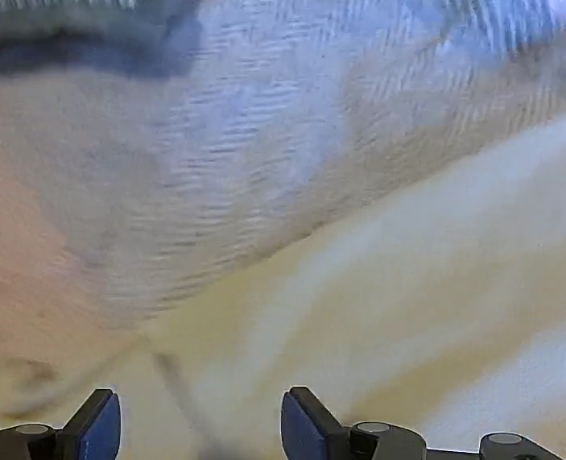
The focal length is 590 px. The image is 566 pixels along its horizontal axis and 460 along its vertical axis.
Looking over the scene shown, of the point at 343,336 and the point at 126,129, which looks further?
the point at 126,129

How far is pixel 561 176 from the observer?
184 mm

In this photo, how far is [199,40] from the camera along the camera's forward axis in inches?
10.36

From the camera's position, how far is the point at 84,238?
24.6 centimetres

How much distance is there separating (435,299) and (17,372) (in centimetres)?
16.8

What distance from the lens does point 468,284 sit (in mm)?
177

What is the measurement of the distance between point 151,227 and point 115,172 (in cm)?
3.6

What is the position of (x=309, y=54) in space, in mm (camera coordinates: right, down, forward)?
(13, -74, 248)

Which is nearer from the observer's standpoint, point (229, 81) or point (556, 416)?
point (556, 416)

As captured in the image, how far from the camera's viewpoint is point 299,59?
248mm

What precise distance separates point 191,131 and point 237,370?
10.6 cm

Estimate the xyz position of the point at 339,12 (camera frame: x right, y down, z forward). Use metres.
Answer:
(0.027, -0.095, 0.254)

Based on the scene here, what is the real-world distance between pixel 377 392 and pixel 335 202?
0.071 metres

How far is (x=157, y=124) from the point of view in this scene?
254mm

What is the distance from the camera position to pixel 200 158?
24.1 cm

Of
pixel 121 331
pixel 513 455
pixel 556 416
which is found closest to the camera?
pixel 513 455

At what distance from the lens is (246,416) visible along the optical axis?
18.3 centimetres

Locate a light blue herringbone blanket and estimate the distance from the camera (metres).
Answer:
(356, 60), 0.241 metres
